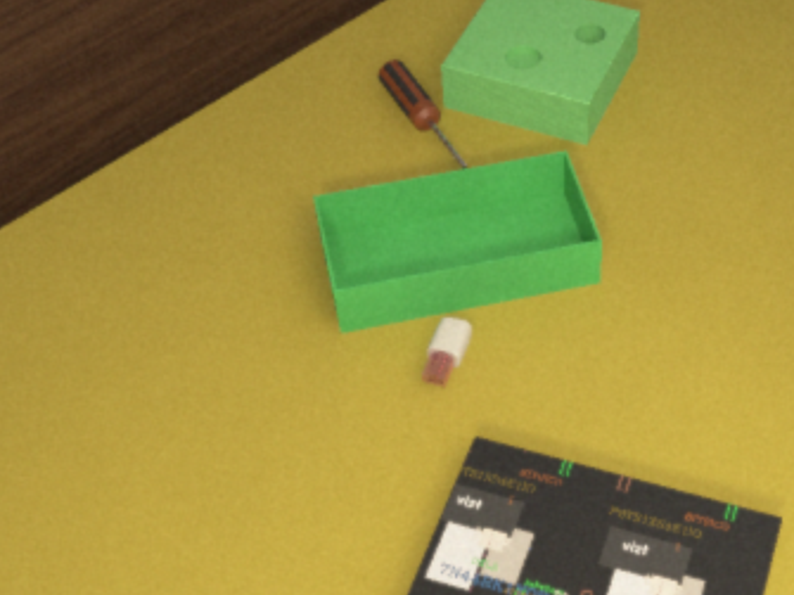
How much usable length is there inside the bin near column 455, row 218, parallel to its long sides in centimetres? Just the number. 13.4
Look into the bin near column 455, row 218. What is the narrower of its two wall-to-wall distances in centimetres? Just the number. 6.6
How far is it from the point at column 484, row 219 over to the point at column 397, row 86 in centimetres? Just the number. 10.8
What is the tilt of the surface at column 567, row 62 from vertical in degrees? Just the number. 90
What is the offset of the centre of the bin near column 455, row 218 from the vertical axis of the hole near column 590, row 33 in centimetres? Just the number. 16.6
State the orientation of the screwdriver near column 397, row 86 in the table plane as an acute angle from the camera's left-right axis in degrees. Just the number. 64
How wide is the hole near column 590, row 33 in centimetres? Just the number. 1.8
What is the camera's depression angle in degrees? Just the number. 49
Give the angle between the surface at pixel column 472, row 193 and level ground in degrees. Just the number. 90
